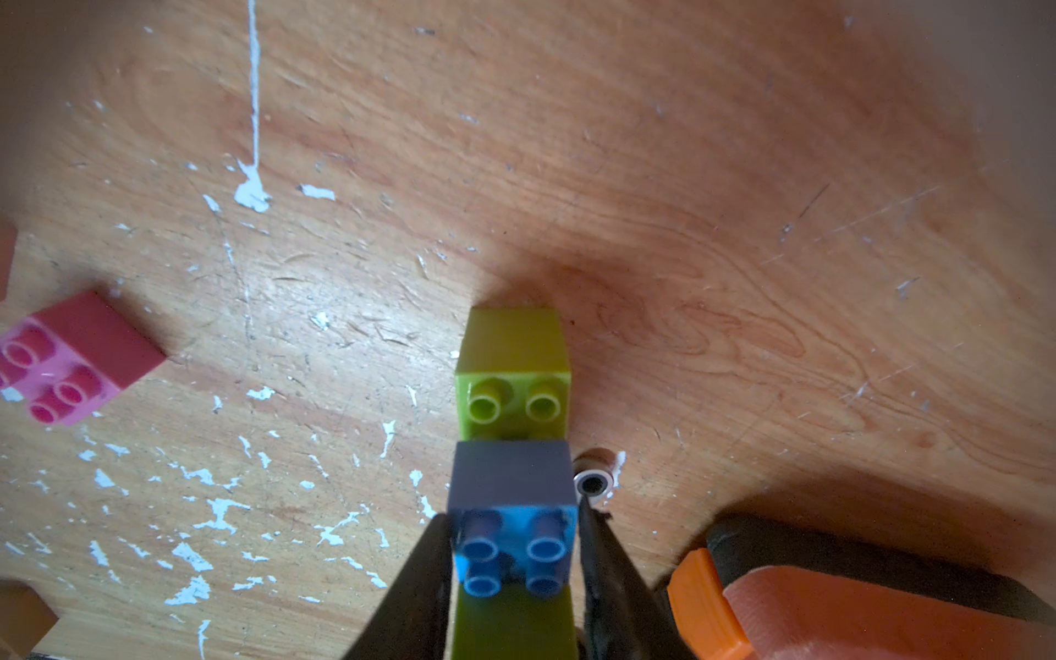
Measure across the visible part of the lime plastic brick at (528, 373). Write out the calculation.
True size ≈ 3.0 cm
Edges: (456, 374), (570, 373)
Size in pixels = √((570 - 456)² + (374 - 373)²) = 114 px
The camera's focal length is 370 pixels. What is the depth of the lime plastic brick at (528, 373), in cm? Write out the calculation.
Distance = focal length · true size / size in pixels = 370 · 3.0 / 114 = 9.7 cm
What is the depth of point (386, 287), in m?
0.131
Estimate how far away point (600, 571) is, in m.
0.075
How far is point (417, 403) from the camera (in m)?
0.153
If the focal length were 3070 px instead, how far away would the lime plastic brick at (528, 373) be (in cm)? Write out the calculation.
Distance = focal length · true size / size in pixels = 3070 · 3.0 / 114 = 80.8 cm
